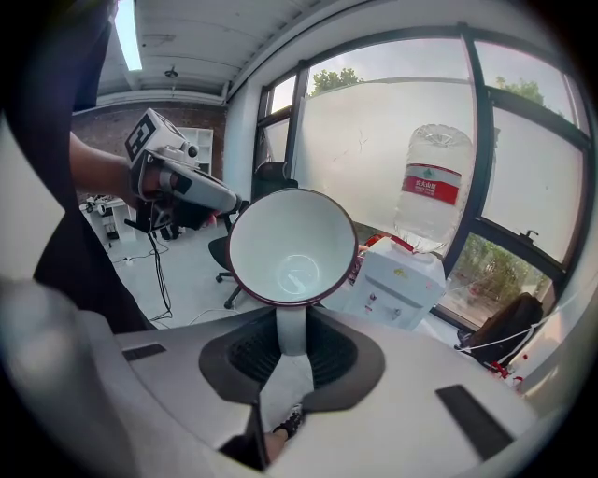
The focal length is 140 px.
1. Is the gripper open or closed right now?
The gripper seems to be closed around the piece holding up the cup, though its jaws are partly hidden.
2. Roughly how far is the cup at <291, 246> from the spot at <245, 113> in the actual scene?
Close to 269.2 cm.
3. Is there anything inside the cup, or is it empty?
The cup looks empty, with its white inside visible.
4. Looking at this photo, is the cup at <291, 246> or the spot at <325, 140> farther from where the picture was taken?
Looks like the spot at <325, 140>.
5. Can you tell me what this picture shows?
A fisheye view from a gripper shows a white cup with a dark rim up close, with a person's arm holding a device on the left and a water dispenser by large windows in an office-like room.
